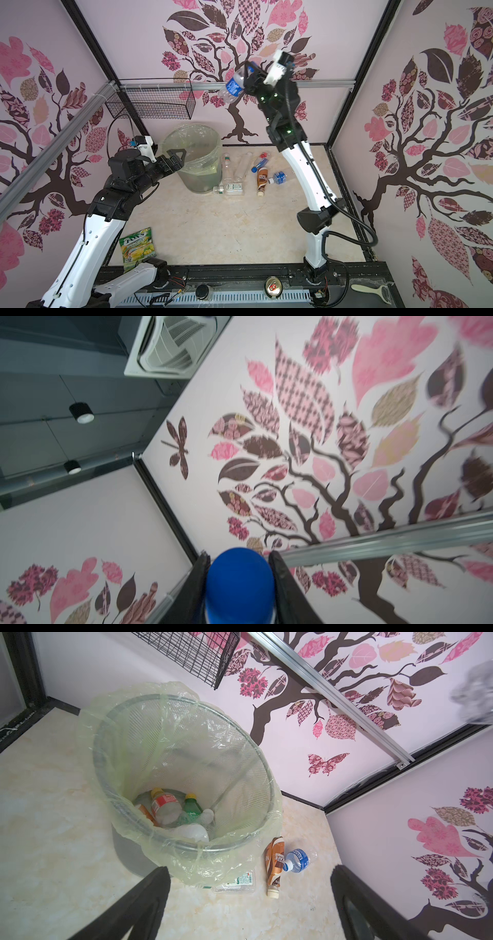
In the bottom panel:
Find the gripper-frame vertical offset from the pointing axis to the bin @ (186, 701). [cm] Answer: up: 6.4cm
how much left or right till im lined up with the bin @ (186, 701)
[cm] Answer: left: 10.9cm
